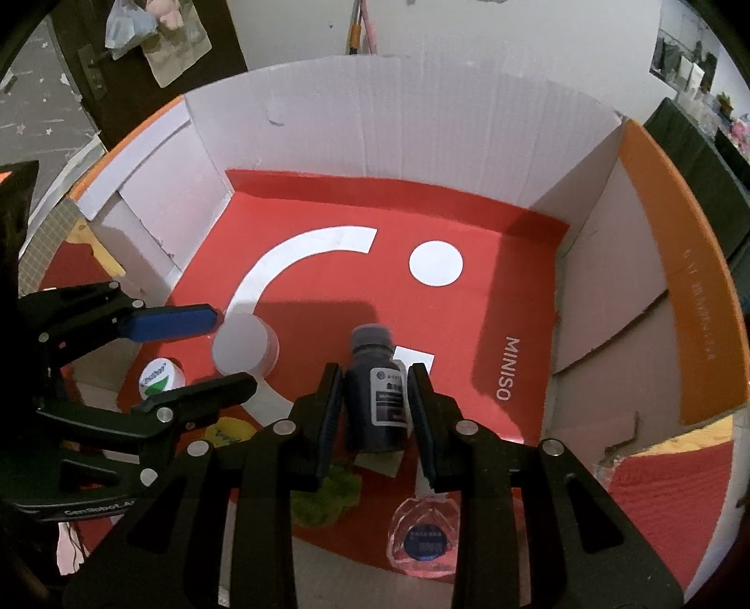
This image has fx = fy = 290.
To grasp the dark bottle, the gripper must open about 2.2 cm.
